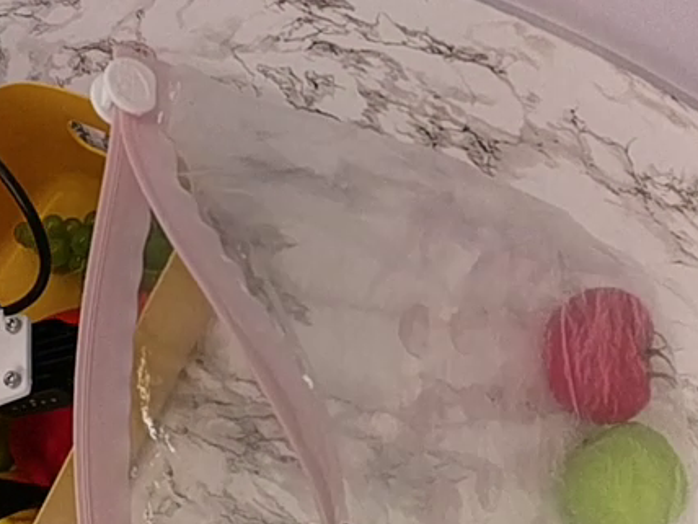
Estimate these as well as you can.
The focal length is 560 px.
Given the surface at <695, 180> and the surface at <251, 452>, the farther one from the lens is the surface at <695, 180>.
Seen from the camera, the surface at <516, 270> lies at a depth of 381 mm.
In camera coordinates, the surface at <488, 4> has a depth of 460 mm.
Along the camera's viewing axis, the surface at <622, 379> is 336 mm out.
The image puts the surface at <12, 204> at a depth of 378 mm.
